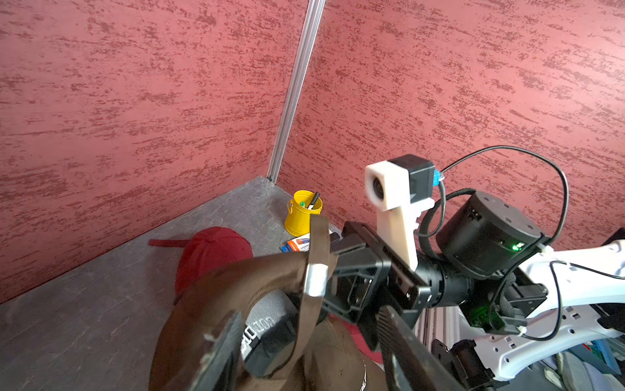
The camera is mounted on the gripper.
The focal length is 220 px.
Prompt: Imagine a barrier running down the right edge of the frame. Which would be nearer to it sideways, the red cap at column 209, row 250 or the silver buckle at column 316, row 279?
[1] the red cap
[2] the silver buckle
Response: 2

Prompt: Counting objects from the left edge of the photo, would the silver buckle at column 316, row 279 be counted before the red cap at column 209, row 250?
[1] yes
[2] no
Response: 2

